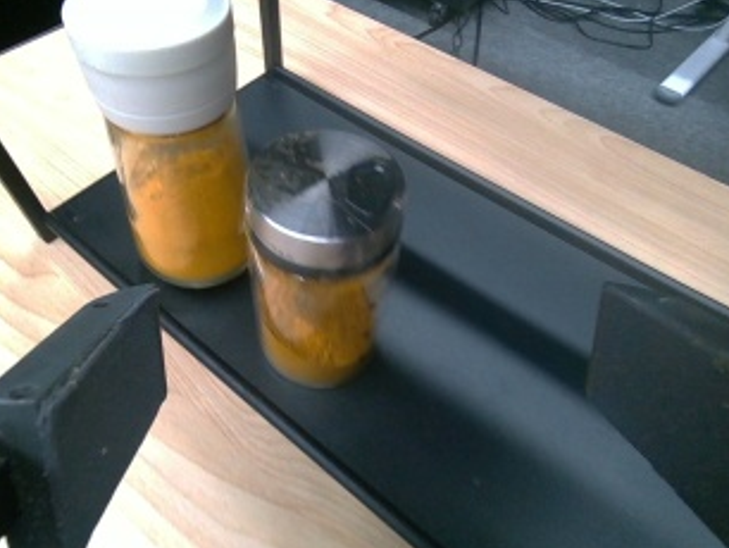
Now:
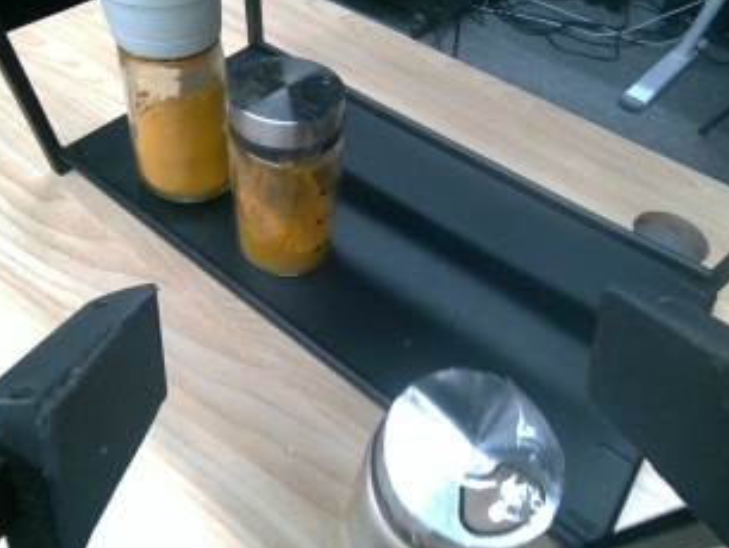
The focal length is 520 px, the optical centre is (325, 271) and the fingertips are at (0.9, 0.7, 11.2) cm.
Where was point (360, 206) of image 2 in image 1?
[408, 282]
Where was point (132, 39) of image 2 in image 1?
[122, 113]
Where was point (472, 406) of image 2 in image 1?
out of view
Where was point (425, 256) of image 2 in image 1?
[489, 353]
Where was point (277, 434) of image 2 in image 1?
out of view
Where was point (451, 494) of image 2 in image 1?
out of view
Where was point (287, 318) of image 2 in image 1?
[319, 445]
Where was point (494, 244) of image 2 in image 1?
[572, 334]
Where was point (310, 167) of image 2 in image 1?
[358, 284]
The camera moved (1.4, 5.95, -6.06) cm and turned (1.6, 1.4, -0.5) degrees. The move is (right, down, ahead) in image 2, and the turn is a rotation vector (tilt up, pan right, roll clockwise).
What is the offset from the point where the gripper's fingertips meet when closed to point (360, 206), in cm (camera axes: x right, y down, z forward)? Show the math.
In image 1: (408, 282)
Lens distortion: small
With the camera's turn undone = (408, 282) rotated by (-1.6, -1.4, 0.5) degrees = (395, 297)
Shift in y = 297 - 206 = 91 px
Pixels from centre = 297 - 271 = 26 px
Depth = (focal length · move down - pixels from centre · move ahead) / shift = (520 · 5.95 - 26 · (-6.06)) / 91 = (3094 - (-157.56)) / 91 = 3251.56 / 91 = 35.7 cm
Right of the camera = (x - centre x) · depth / focal length = (360 - 325) · 35.7 / 520 = 2.4 cm
Down from the camera = (y - centre y) · depth / focal length = (206 - 271) · 35.7 / 520 = -4.5 cm
Offset = (right, down, depth) - fingertips = (2.4, -4.5, 35.7) - (0.9, 0.7, 11.2) = (1.5, -5.2, 24.5) cm
Is that point where the fingertips would close? no
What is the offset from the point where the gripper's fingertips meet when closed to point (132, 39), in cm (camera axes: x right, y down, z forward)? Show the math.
In image 1: (122, 113)
Lens distortion: small
With the camera's turn undone = (122, 113) rotated by (-1.6, -1.4, 0.5) degrees = (110, 125)
Shift in y = 125 - 39 = 86 px
Pixels from centre = 125 - 271 = -146 px
Depth = (focal length · move down - pixels from centre · move ahead) / shift = (520 · 5.95 - (-146) · (-6.06)) / 86 = (3094 - 884.76) / 86 = 2209.24 / 86 = 25.7 cm
Right of the camera ≈ -9.6 cm
Down from the camera ≈ -11.6 cm
Offset = (right, down, depth) - fingertips = (-9.6, -11.6, 25.7) - (0.9, 0.7, 11.2) = (-10.5, -12.3, 14.5) cm
Is that point where the fingertips would close? no
